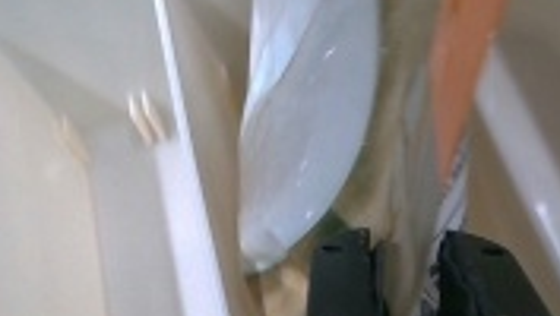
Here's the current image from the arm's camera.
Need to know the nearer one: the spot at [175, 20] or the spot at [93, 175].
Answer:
the spot at [175, 20]
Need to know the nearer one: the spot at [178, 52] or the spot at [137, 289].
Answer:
the spot at [178, 52]
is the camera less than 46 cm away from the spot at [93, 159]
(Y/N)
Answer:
Y
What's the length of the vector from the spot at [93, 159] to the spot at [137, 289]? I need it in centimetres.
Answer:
4.6 cm
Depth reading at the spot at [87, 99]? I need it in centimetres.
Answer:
20.9 cm
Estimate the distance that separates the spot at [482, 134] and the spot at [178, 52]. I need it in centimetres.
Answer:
9.6 cm
